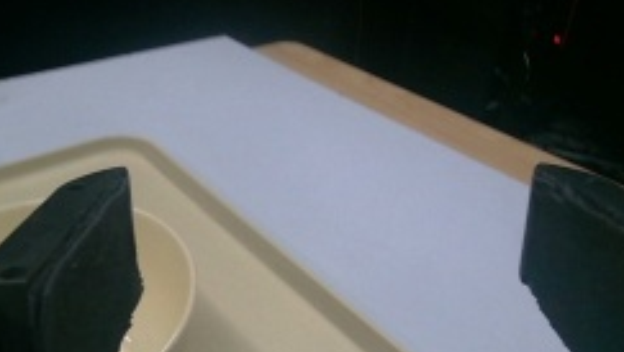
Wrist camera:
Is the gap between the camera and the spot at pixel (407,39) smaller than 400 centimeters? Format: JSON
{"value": true}
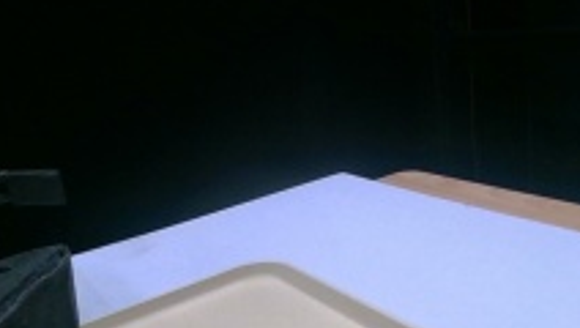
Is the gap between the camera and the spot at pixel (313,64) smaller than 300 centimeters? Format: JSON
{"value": true}
